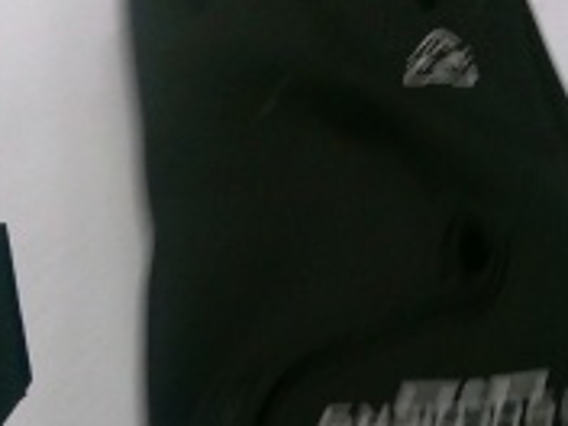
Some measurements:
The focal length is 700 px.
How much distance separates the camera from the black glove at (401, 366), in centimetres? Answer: 13.6 centimetres.
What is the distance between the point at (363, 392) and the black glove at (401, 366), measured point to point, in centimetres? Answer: 1.0 centimetres.
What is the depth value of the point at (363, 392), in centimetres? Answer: 13.3 centimetres.
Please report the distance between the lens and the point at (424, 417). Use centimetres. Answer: 12.8 centimetres.
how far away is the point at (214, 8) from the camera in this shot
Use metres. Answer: 0.184 metres.
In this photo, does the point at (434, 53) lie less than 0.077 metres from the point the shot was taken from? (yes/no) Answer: No.
